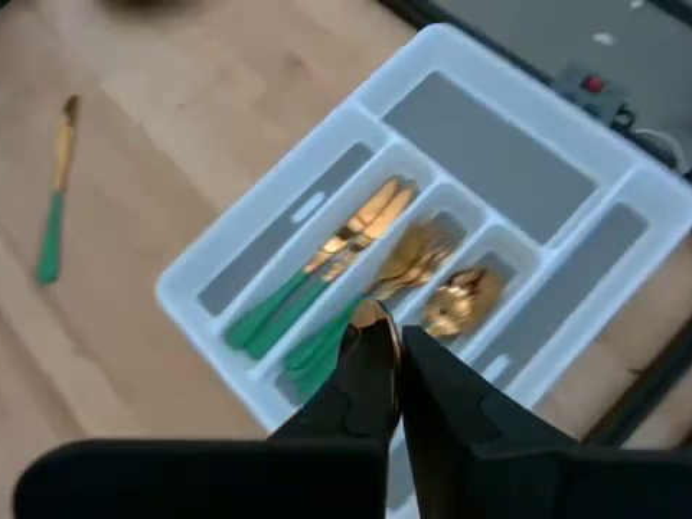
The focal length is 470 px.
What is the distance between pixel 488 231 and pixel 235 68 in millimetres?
349

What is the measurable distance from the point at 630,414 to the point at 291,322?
298 millimetres

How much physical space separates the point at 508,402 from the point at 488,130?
1.486 ft

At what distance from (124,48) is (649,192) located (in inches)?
23.66

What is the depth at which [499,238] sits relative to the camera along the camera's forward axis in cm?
41.4

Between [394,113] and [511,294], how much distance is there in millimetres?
227

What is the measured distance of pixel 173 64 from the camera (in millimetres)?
560

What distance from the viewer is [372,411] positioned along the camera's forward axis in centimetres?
6.6

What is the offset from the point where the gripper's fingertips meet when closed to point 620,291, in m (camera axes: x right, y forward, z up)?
(0.210, 0.264, -0.007)

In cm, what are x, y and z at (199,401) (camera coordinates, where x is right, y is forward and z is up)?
(-13.7, 43.9, -13.3)

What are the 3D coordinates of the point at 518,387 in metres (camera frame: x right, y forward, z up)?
(0.140, 0.378, -0.104)

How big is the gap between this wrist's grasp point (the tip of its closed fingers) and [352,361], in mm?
27

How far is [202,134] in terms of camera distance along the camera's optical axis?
0.525 meters

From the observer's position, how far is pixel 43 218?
0.519m

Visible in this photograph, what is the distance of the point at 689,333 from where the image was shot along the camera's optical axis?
1.280 ft

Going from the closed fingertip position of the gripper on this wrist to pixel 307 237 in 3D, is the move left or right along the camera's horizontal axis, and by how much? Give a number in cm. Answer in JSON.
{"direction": "left", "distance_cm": 4.7}

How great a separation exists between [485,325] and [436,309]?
0.141 feet

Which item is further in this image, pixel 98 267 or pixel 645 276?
pixel 98 267

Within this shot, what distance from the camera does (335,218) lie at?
45.3cm

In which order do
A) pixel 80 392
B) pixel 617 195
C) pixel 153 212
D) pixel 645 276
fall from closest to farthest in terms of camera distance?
1. pixel 645 276
2. pixel 617 195
3. pixel 80 392
4. pixel 153 212

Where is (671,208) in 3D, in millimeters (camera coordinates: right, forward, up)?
(279, 397, 44)

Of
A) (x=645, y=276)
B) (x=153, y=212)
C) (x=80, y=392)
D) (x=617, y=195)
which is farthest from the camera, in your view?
(x=153, y=212)

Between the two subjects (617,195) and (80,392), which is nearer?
(617,195)

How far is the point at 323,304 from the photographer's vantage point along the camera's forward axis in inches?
16.49

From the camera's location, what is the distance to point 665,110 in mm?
1365

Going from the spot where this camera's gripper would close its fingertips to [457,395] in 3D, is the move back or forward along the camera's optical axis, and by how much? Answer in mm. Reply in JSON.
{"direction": "back", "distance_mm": 38}

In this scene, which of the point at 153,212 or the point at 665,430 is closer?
the point at 665,430
